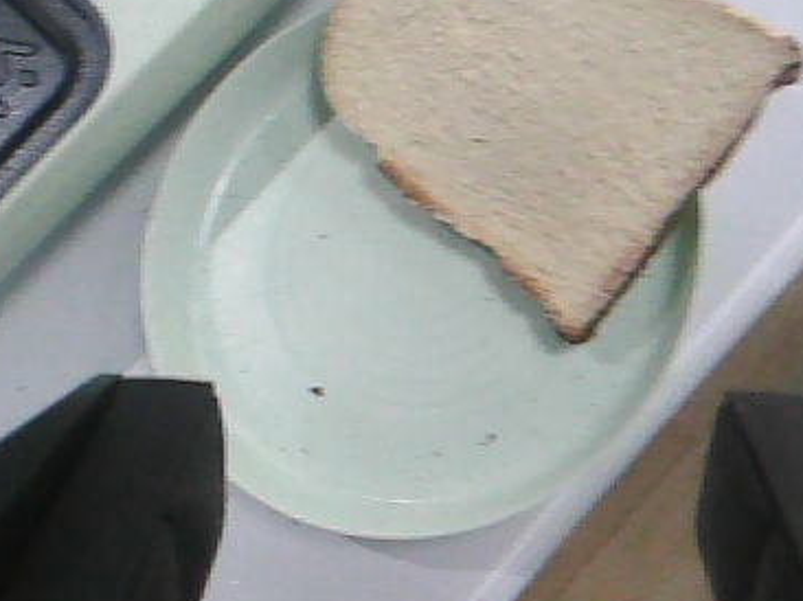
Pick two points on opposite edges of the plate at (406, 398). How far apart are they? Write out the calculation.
Actual size ~ 17.2 cm
Edges: (159, 191), (620, 427)
Size in pixels = sqrt((620 - 159)**2 + (427 - 191)**2) = 518 px
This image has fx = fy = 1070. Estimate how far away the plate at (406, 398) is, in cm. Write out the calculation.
Distance from the camera = focal length * actual size / size in pixels = 1070 * 17.2 / 518 = 35.5 cm
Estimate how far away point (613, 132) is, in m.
0.33
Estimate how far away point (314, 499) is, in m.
0.34
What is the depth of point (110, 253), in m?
0.39
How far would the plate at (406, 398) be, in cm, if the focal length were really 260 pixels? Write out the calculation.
Distance from the camera = focal length * actual size / size in pixels = 260 * 17.2 / 518 = 8.6 cm
